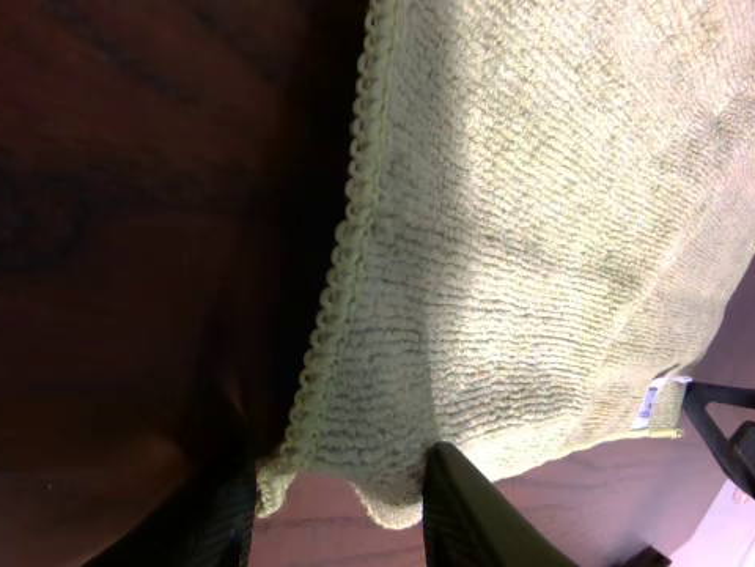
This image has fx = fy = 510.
the cloth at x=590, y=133 alignment move from the gripper's centerline = 63 millimetres right, then 51 millimetres up
